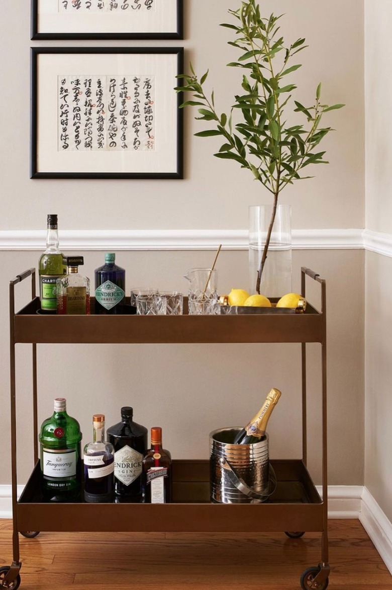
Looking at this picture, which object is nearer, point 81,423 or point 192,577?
point 192,577

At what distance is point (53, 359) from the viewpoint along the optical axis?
6.86 feet

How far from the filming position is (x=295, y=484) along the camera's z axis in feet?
6.39

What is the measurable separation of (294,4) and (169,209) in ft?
2.42

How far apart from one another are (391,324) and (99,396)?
0.95 meters

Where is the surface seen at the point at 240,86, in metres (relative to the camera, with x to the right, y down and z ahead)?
(0.14, -0.65, 2.00)

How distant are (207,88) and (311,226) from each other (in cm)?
54

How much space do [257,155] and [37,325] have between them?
0.74 metres

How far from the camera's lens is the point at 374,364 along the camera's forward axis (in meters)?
1.99

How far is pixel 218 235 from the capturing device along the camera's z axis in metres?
2.04

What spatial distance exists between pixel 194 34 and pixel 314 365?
3.65 ft

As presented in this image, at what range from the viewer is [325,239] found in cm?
204

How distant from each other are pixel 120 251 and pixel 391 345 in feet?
2.88

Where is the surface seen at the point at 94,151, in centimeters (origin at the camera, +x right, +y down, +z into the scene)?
(-32, -45, 202)

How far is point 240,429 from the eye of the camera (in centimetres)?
190

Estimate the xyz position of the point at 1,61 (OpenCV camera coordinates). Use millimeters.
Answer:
(-610, -732, 2012)

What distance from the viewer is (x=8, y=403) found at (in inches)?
82.7

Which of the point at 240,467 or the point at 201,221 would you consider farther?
the point at 201,221

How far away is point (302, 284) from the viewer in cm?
197

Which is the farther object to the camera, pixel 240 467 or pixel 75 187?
pixel 75 187

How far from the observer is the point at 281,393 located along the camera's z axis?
2.04 metres
